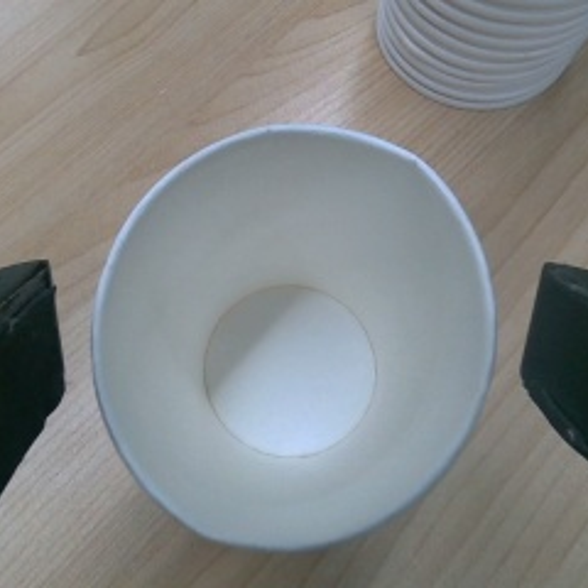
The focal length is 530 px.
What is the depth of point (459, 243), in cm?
9.7
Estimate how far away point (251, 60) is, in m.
0.20
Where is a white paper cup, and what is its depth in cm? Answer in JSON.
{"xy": [292, 312], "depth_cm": 17.4}
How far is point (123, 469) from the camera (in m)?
0.16
